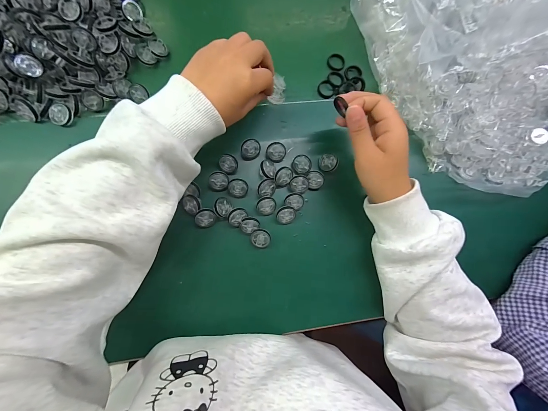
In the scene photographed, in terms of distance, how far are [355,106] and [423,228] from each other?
0.476 feet

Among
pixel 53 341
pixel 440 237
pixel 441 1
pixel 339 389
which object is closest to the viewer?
pixel 53 341

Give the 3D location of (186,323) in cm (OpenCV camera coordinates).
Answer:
(-10.6, 14.2, 28.6)

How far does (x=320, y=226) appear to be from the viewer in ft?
1.048

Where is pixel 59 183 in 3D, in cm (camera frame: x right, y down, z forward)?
(-16.6, -1.7, 18.4)

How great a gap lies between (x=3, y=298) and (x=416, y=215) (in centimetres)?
34.1

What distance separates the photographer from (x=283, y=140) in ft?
1.054

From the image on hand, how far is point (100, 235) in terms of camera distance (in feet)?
0.606

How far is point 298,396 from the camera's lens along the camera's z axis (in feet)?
0.693

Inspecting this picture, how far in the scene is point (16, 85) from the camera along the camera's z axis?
11.23 inches

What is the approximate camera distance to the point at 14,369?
0.486ft

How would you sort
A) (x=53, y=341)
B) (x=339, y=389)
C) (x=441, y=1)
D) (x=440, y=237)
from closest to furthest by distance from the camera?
(x=53, y=341), (x=339, y=389), (x=440, y=237), (x=441, y=1)

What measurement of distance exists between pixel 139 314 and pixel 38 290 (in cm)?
12.9

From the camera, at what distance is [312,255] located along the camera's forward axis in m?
0.311

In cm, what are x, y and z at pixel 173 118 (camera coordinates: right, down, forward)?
(-8.9, -7.7, 20.9)

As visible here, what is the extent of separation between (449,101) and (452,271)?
225mm

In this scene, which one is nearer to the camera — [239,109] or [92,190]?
[92,190]

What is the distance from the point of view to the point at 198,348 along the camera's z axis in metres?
0.232

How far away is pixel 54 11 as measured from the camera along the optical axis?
28.1cm

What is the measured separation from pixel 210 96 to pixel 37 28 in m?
0.236

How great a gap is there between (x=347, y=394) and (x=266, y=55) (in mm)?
339

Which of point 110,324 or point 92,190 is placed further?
point 110,324

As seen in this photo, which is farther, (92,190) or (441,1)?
(441,1)
